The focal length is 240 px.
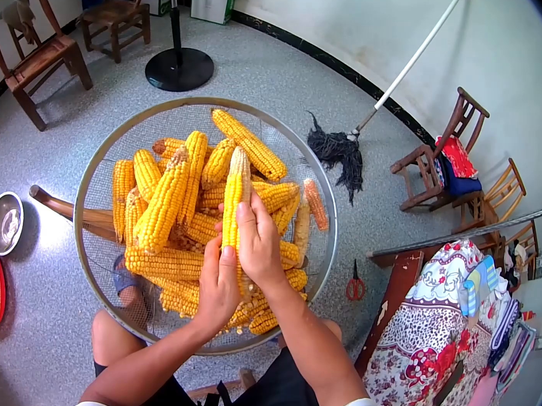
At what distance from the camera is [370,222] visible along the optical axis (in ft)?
3.608

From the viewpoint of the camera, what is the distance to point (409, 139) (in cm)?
144.0

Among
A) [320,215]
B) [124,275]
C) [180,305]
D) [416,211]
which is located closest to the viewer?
[180,305]

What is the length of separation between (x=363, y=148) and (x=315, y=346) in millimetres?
1158

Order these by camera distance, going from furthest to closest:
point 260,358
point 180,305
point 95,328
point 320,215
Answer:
point 260,358, point 320,215, point 180,305, point 95,328

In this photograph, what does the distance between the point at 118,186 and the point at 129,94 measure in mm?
855

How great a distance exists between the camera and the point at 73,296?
1.942ft

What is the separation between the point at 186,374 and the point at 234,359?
0.189 metres

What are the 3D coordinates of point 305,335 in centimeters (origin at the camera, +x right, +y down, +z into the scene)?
(5.5, 19.0, 30.2)

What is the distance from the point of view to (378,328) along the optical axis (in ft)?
2.333

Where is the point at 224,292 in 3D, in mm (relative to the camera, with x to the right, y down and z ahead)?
(-59, 118, 291)

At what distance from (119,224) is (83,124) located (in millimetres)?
825

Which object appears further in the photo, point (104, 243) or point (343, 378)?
point (104, 243)

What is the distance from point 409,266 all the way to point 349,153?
23.53 inches

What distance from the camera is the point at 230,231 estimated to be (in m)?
0.340

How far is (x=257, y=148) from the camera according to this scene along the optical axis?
50.6 centimetres

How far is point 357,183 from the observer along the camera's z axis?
111.5 centimetres

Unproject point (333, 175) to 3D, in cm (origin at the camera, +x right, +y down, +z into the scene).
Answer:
(29.7, -13.1, 109.9)

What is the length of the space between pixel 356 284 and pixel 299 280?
64.2 centimetres

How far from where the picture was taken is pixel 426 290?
0.610 meters

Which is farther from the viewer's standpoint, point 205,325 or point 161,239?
point 161,239

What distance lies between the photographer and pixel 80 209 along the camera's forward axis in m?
0.320

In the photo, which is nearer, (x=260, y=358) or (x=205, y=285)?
(x=205, y=285)
